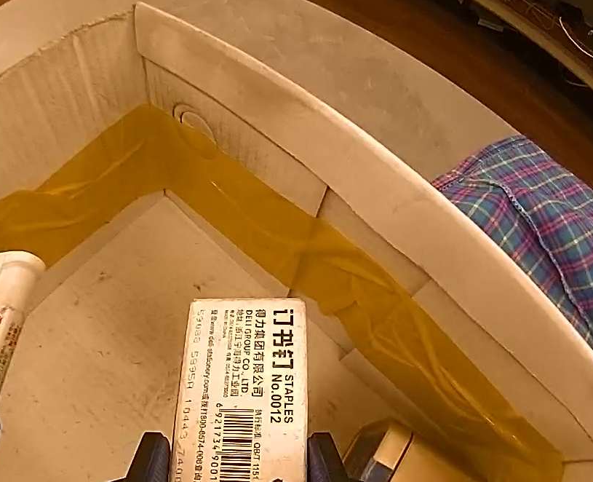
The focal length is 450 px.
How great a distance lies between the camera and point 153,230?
8.81 inches

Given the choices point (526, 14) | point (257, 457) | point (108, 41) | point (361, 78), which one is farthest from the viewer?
point (526, 14)

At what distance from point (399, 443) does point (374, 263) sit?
6.7 cm

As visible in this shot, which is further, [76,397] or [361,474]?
[76,397]

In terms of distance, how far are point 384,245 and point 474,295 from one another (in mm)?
31

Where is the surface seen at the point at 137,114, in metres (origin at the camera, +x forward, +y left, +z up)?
(0.173, 0.063, 0.055)

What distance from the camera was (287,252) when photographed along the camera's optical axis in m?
0.177

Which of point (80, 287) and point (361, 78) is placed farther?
point (361, 78)

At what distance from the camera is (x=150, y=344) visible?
19.7 cm

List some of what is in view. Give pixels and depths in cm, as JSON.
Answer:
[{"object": "box", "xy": [382, 178], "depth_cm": 11.5}, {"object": "gold tin", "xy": [418, 477], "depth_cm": 14.4}]

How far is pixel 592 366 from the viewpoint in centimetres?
9.7

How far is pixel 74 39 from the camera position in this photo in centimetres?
12.4

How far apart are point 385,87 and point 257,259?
18.8cm

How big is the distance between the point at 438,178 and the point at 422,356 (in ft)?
0.520

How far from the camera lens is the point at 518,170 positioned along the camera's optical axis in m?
0.295

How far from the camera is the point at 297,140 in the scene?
0.417ft

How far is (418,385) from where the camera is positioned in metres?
0.168

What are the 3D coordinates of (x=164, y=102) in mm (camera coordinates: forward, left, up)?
(164, 49, 56)
